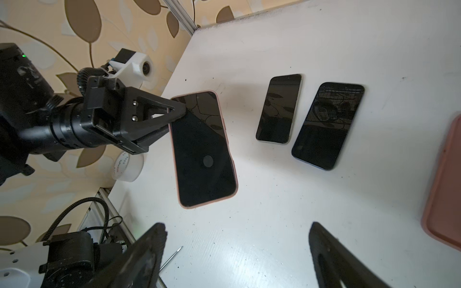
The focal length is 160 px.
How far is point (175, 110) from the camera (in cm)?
22.4
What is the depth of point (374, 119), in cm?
25.0
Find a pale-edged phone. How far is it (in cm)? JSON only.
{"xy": [279, 108], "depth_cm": 33.4}
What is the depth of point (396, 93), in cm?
24.8
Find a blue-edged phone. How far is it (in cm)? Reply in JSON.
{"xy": [328, 125], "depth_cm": 27.3}
